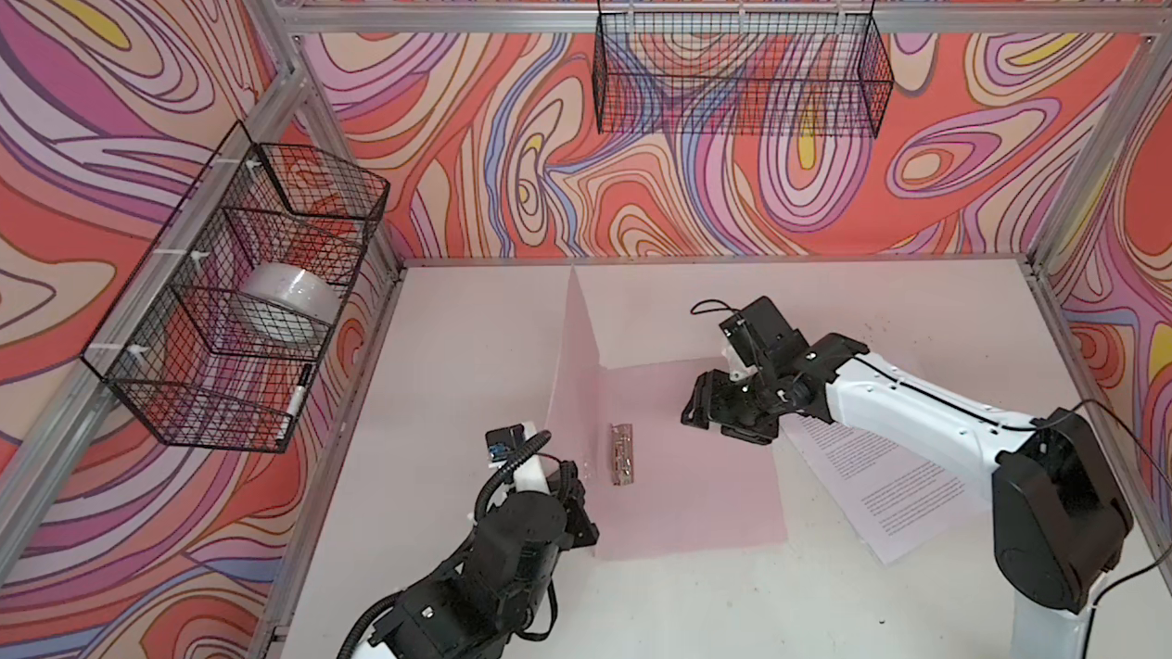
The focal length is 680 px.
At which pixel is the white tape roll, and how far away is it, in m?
(280, 299), 0.721 m
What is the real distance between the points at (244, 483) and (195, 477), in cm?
9.1
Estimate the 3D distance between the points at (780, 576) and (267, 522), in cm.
67.3
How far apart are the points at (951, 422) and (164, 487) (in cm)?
80.2
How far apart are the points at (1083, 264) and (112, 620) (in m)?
1.395
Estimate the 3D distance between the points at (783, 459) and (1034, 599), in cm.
47.3
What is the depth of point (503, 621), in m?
0.566
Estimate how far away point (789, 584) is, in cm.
87.1
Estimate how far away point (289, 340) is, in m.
0.748
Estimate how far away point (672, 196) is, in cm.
118.4
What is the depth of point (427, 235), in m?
1.235
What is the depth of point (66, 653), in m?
0.603
